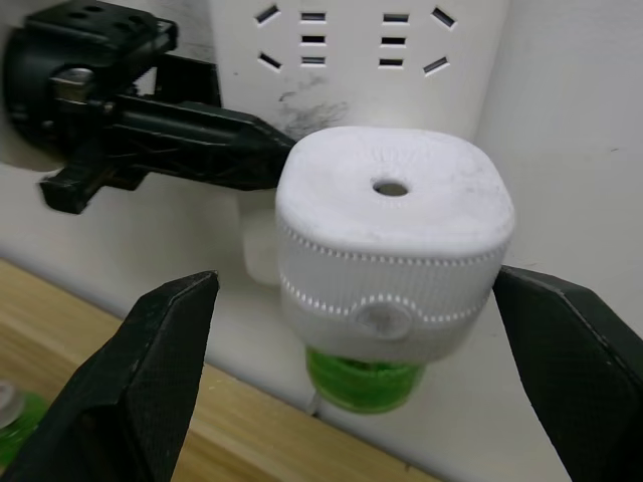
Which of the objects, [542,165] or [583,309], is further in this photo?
[542,165]

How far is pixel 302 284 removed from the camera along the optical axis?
92mm

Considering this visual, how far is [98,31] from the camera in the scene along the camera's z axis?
12.5 cm

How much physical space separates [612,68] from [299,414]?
28.9 cm

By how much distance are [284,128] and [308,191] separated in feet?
0.18

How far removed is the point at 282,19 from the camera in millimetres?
120

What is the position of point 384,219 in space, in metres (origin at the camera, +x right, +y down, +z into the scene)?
(0.014, -0.004, 0.086)

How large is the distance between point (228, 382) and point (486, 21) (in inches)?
11.93

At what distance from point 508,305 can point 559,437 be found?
2.7 cm

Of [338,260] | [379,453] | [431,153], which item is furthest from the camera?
[379,453]

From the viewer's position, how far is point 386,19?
119 mm

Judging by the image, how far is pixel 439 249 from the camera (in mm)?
83

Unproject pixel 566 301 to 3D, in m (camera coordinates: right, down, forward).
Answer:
(0.046, 0.012, 0.073)

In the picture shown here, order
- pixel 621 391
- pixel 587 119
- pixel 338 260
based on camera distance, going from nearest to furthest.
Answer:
pixel 621 391 < pixel 338 260 < pixel 587 119

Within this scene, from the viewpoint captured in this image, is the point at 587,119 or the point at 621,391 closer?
the point at 621,391

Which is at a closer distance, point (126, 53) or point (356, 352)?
point (356, 352)

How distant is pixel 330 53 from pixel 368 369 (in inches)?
3.82

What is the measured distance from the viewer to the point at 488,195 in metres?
0.10

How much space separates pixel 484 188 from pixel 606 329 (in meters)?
0.04

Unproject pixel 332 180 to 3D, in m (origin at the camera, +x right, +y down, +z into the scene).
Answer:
(0.003, -0.014, 0.099)

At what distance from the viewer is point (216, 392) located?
0.32m

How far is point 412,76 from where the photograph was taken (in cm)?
12.6

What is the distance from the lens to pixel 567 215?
0.18 m
